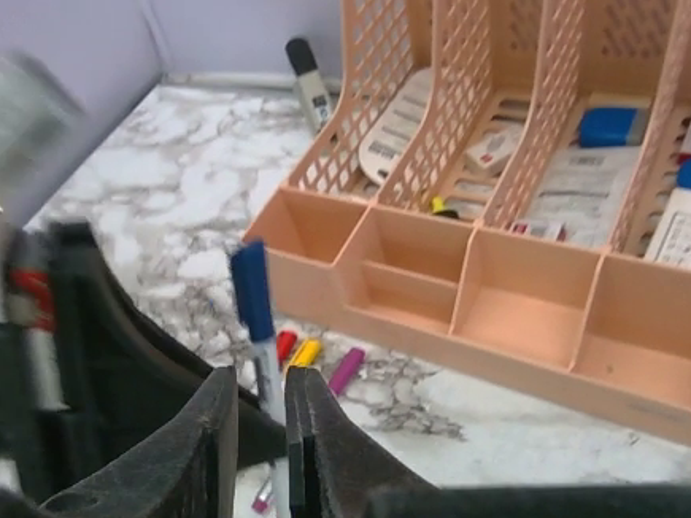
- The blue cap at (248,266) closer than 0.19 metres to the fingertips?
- yes
